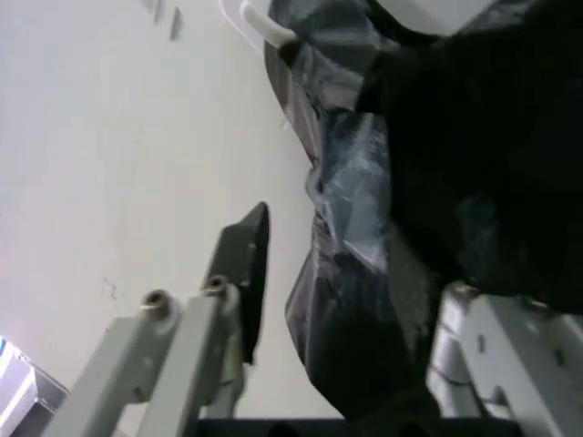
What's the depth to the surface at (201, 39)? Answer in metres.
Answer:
That's 0.185 m.
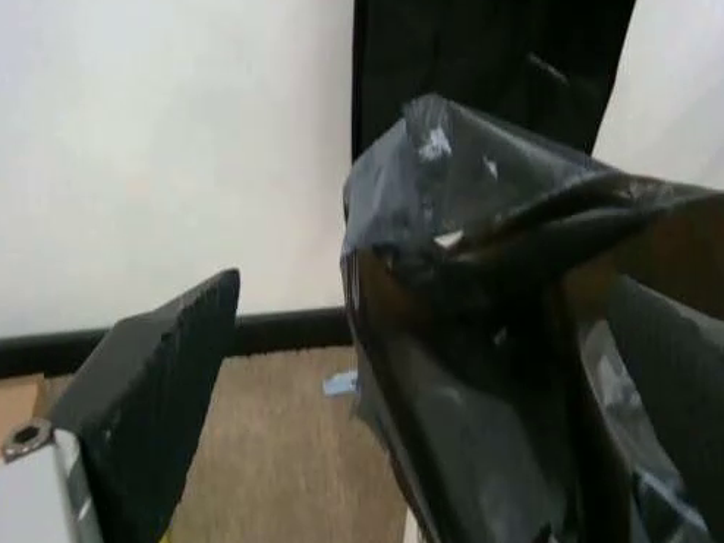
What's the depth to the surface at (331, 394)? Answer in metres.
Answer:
That's 0.630 m.
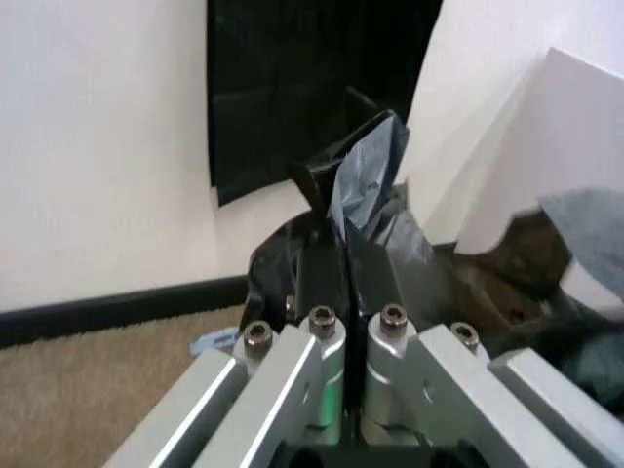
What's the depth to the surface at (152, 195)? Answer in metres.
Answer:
That's 0.426 m.
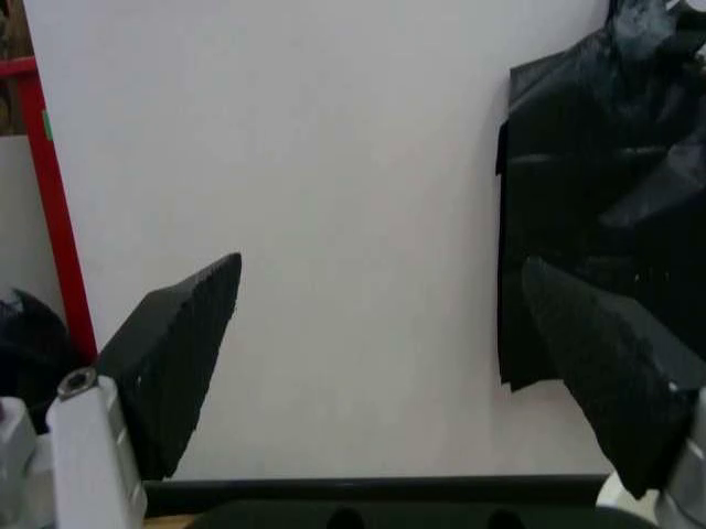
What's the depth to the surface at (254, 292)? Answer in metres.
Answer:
That's 0.529 m.
